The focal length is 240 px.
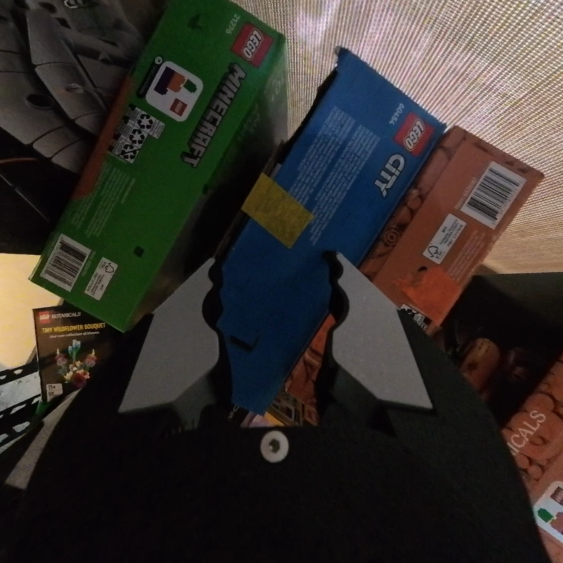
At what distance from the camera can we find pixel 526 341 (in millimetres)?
193

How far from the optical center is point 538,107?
0.16 metres

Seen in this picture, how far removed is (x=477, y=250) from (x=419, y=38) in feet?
0.48

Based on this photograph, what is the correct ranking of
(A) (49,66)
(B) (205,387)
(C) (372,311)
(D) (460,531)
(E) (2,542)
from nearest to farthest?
(D) (460,531), (B) (205,387), (C) (372,311), (A) (49,66), (E) (2,542)

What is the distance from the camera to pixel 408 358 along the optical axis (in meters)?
0.07

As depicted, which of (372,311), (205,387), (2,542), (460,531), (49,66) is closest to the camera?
(460,531)

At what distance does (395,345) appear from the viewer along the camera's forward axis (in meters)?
0.08

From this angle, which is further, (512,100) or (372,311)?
(512,100)

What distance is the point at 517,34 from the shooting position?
134 mm

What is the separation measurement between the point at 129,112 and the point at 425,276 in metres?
0.21

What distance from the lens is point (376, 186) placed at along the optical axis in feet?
0.48

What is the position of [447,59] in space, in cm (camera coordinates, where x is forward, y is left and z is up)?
(16.4, -11.2, 15.0)

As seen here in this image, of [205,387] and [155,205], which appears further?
[155,205]

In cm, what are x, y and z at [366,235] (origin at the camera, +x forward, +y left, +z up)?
(14.8, -5.2, 2.9)

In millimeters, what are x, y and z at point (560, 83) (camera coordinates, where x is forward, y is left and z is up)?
(142, -162, 116)

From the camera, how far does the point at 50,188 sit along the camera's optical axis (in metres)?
0.15

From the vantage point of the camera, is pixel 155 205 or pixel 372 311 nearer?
pixel 372 311

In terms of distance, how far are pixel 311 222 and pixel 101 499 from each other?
13.6 cm

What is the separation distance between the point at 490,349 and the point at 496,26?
228 millimetres

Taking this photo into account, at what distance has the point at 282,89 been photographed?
0.593 ft

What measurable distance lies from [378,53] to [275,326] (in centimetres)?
22.1

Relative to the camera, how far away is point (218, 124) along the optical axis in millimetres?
152

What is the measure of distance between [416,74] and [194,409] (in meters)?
0.26
